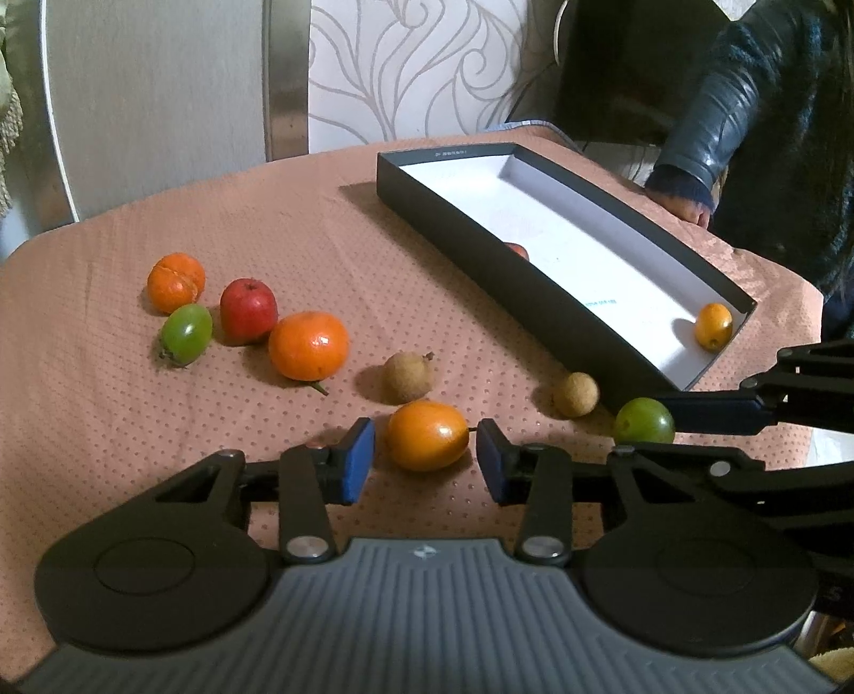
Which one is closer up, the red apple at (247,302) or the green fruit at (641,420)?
the green fruit

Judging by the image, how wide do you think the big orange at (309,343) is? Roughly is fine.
0.04 metres

